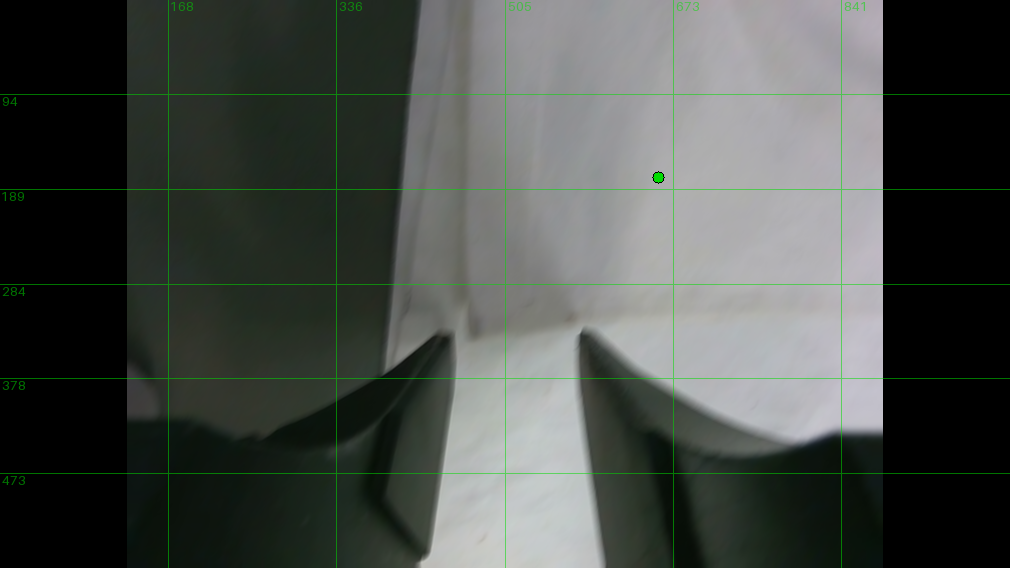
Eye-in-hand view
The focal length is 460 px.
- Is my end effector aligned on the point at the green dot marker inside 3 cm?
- No
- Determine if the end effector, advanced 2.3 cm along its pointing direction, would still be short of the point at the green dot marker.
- Yes
